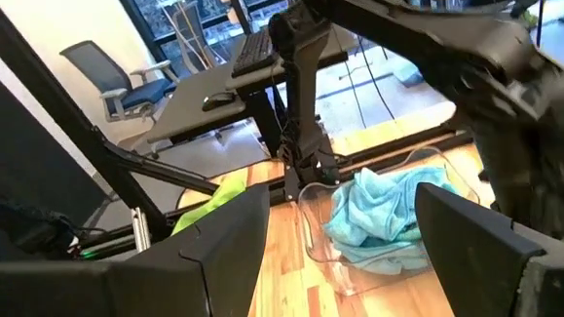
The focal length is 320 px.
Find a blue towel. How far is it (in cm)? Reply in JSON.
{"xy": [372, 229], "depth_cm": 46.1}
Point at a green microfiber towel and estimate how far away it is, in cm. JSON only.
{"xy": [231, 180], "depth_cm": 65.2}
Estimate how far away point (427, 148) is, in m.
0.693
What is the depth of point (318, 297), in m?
0.500
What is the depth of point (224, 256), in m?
0.067
